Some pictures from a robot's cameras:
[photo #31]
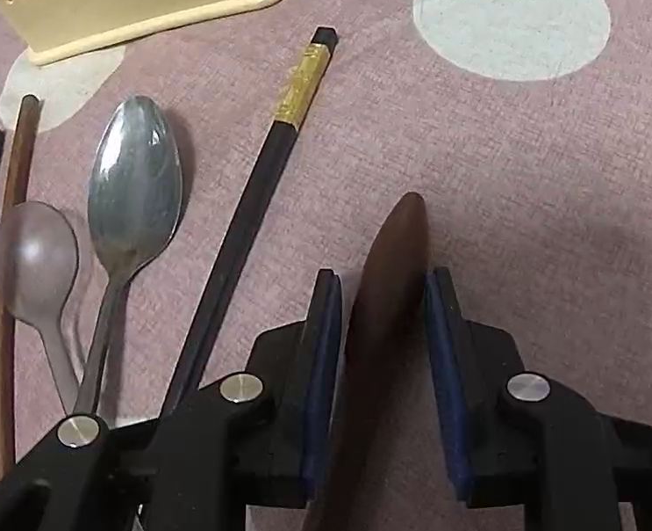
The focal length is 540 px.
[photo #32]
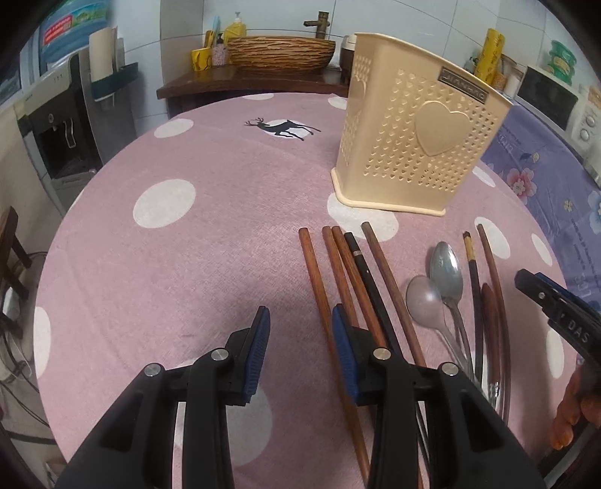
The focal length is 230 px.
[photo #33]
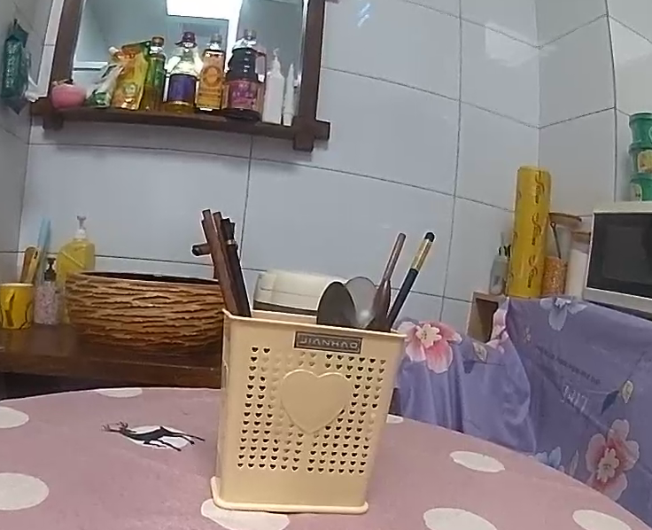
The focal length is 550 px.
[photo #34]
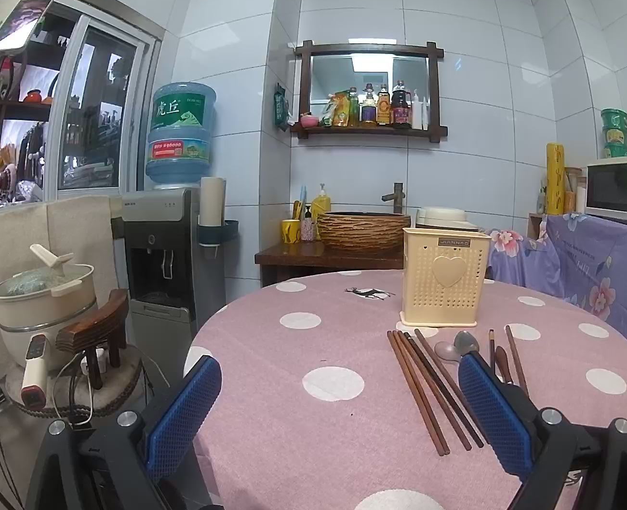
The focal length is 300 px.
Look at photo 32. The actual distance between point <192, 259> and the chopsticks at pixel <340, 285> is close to 4.4 inches.
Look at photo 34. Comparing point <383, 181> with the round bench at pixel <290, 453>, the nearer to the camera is the round bench at pixel <290, 453>.
